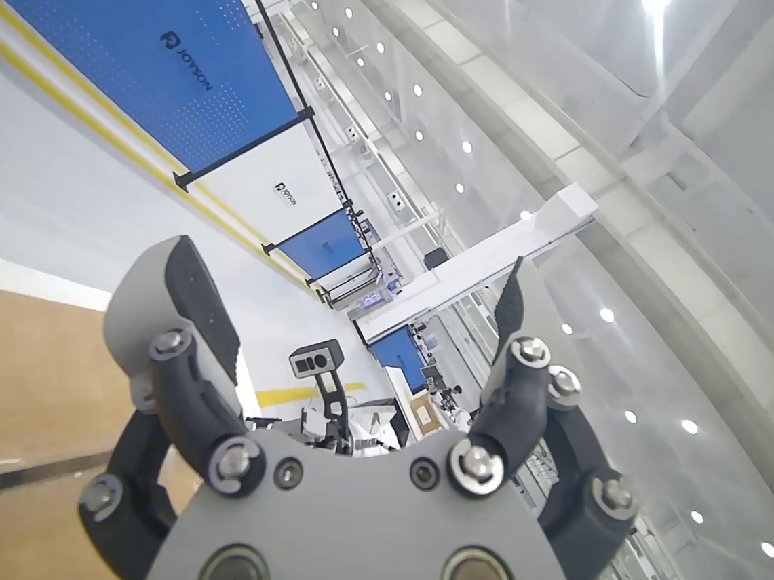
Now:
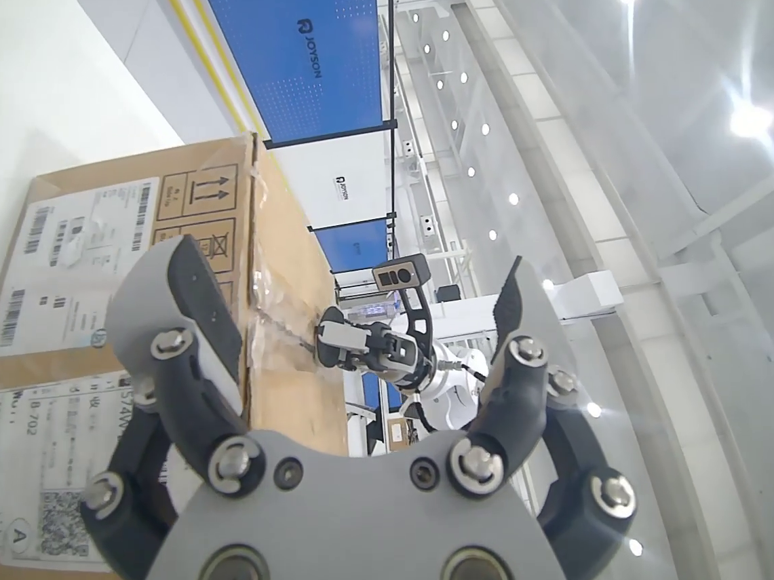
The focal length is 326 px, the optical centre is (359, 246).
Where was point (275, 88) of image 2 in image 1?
[172, 116]
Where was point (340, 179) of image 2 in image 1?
[280, 186]
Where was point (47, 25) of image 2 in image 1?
out of view
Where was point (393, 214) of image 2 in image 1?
[348, 202]
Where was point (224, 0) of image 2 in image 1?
[76, 42]
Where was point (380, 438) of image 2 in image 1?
[408, 428]
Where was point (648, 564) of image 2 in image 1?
[707, 439]
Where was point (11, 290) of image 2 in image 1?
out of view
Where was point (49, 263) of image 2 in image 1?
out of view
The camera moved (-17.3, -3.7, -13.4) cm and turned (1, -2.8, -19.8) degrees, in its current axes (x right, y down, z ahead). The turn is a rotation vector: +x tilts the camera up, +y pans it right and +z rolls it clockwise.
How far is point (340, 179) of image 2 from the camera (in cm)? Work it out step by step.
Same point in image 1: (280, 186)
Lens distortion: small
With the camera's turn undone = (280, 186) rotated by (-1, 2.8, 19.8) degrees = (320, 172)
Parallax in x = 320 - 340 = -20 px
Pixels from centre = 320 - 359 = -39 px
Depth = (focal length × move right - pixels from centre × move ahead) / parallax = (326 × (-17.3) - (-39) × (-13.4)) / (-20) = (-5639.8 - 522.6) / (-20) = -6162.4 / (-20) = 308.1 cm
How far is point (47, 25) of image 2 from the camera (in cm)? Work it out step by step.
Same point in image 1: out of view, so can't triangulate
Estimated depth ≈ 23.2 cm
